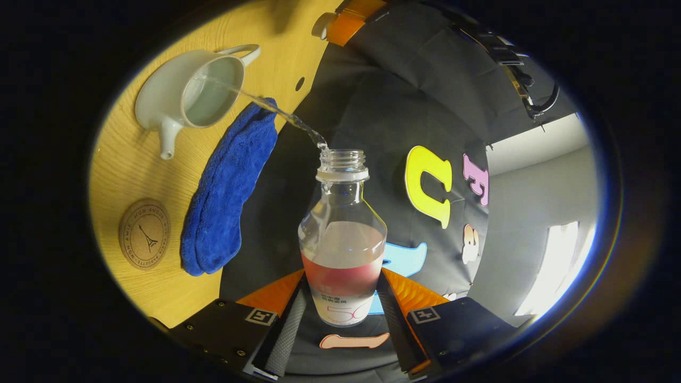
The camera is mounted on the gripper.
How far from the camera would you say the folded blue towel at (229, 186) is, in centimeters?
Approximately 22.6 centimeters.

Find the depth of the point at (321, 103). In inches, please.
The point at (321, 103) sits about 21.2 inches away.

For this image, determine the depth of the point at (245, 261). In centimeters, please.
The point at (245, 261) sits about 36.7 centimeters away.

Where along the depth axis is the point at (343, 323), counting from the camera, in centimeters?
About 11.1 centimeters.

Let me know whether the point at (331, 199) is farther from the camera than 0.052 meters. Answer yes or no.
yes

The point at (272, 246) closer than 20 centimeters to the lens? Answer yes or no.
no

